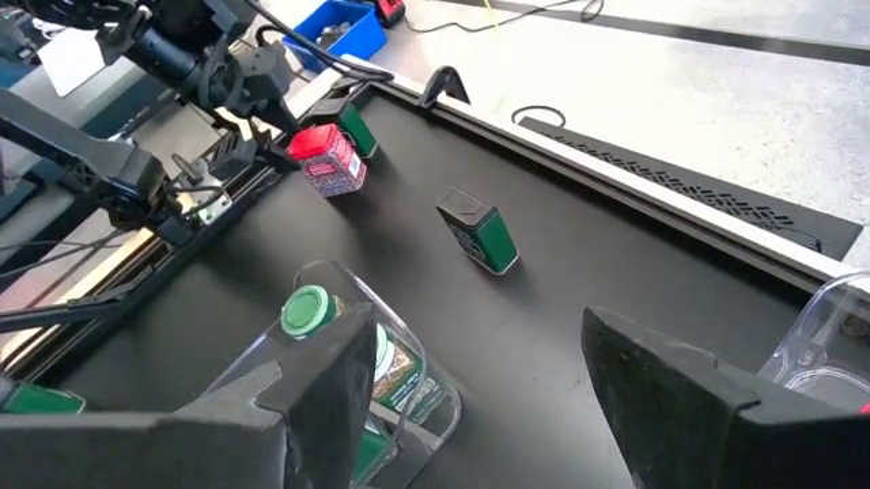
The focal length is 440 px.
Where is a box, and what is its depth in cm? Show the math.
Location: (326, 155)
Edge pixels: (305, 129), (351, 191)
Apparent size = √((351 − 305)² + (191 − 129)²) = 77 px
Actual size ≈ 9.8 cm
Distance = focal length × actual size / apparent size = 440 × 9.8 / 77 = 56.0 cm
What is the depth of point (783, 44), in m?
1.42
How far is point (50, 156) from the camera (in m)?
0.52
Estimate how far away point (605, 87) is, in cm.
163.4
